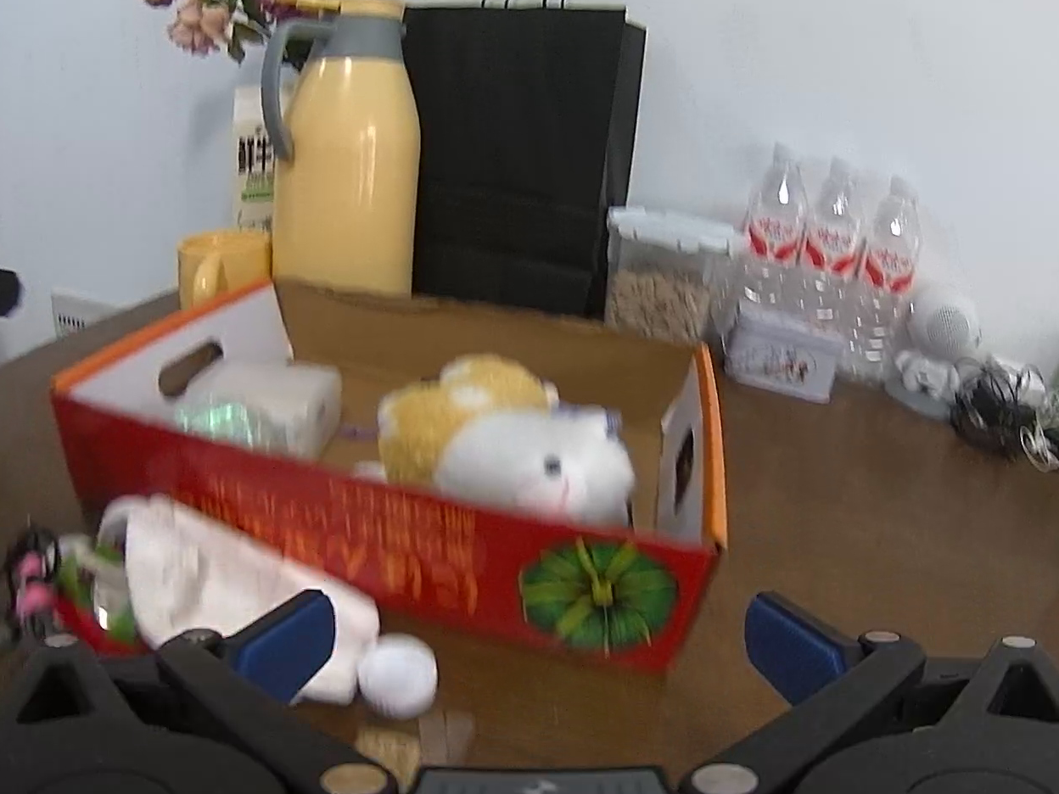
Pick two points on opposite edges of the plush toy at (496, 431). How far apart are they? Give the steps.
True size ≈ 11.5 cm
Edge pixels: (378, 409), (628, 456)
Apparent size = √((628 − 378)² + (456 − 409)²) = 254 px
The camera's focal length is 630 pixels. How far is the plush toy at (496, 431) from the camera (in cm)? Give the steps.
Distance = focal length × true size / apparent size = 630 × 11.5 / 254 = 28.5 cm
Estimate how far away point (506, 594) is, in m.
0.24
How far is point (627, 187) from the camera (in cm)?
63.7
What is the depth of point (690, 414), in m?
0.36
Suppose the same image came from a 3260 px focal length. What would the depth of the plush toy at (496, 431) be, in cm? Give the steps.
Distance = focal length × true size / apparent size = 3260 × 11.5 / 254 = 147.6 cm
